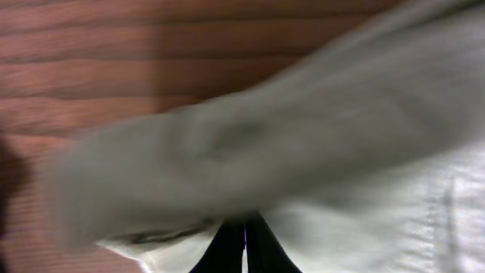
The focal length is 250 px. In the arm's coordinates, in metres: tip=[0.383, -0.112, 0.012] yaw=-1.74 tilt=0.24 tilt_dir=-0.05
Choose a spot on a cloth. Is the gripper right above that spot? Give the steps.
Cloth: pixel (341, 149)
Going straight down, the gripper lands at: (243, 200)
Offset right in the image ≈ 0.043 m
Offset up in the image ≈ 0.026 m
Image right, in the arm's axes = (cos(yaw), sin(yaw)) = (cos(-1.74), sin(-1.74)) = (-0.168, -0.986)
Image up, in the arm's axes = (-sin(yaw), cos(yaw)) = (0.986, -0.168)
Move = offset right · image right + offset up · image up = 0.043 · (-0.168, -0.986) + 0.026 · (0.986, -0.168) = (0.018, -0.047) m
Target = tip + move = (0.383, -0.112) + (0.018, -0.047) = (0.401, -0.159) m
Length of the move = √(0.018² + (-0.047)²) = 0.050 m
Lined up (within 0.02 m)? 0.050 ≥ 0.02, so no
